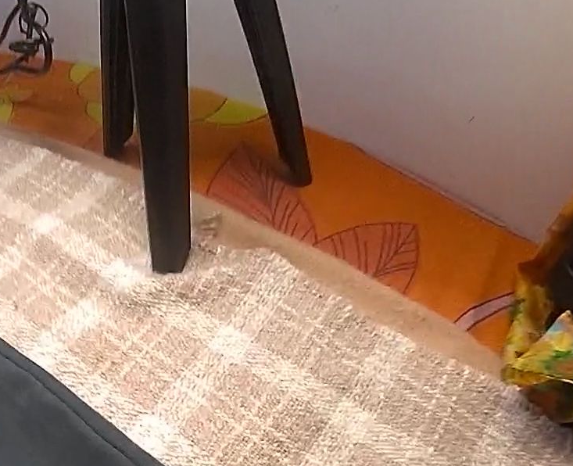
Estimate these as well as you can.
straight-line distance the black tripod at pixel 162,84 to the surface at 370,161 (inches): 4.5
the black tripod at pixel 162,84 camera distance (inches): 5.3
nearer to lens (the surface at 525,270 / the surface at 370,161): surface at 525,270
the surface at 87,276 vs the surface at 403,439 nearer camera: surface at 403,439
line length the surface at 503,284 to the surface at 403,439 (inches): 3.7
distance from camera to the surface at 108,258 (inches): 6.2
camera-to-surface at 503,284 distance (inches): 7.3
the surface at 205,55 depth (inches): 10.1
